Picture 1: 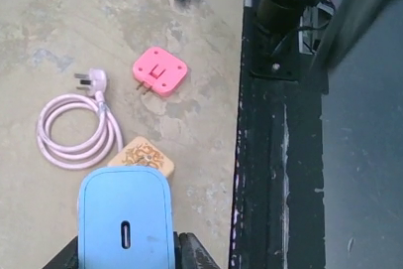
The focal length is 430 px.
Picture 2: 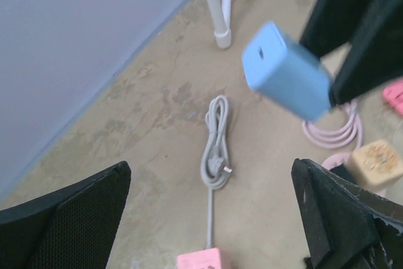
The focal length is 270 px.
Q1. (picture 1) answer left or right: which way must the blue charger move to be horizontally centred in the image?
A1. right

